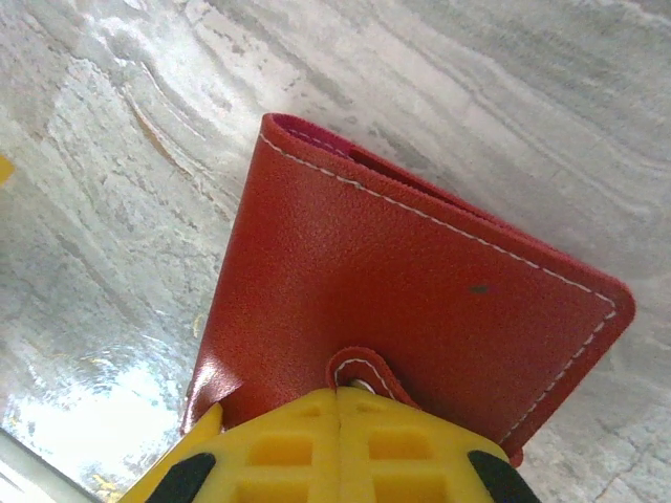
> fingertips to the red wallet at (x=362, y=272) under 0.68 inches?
no
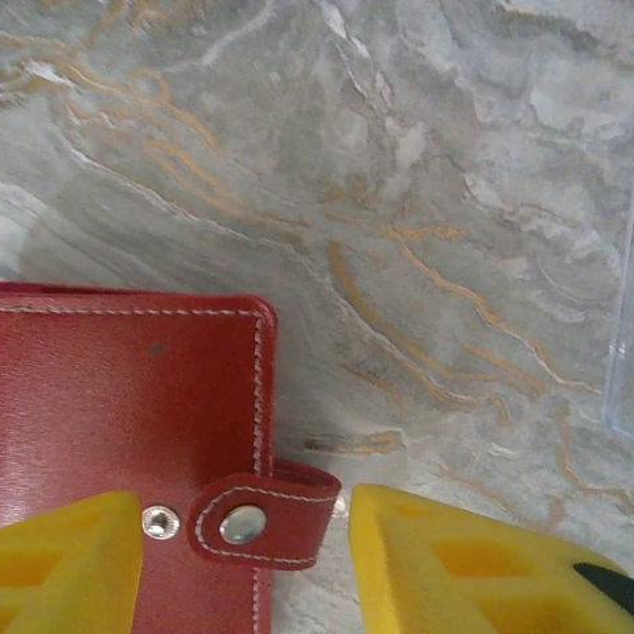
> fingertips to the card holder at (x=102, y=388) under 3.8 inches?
yes
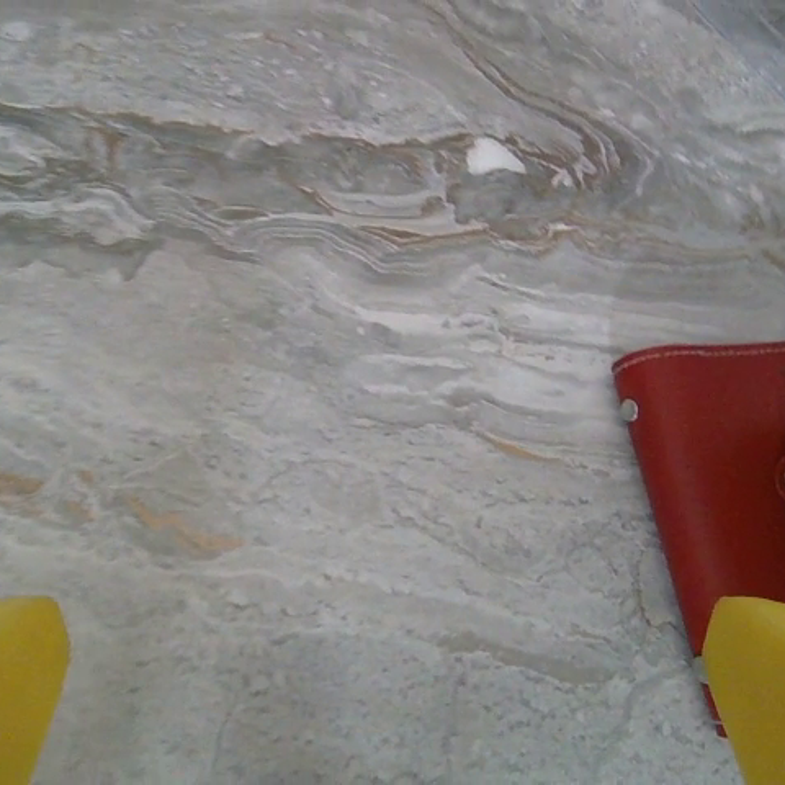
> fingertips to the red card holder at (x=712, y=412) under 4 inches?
no
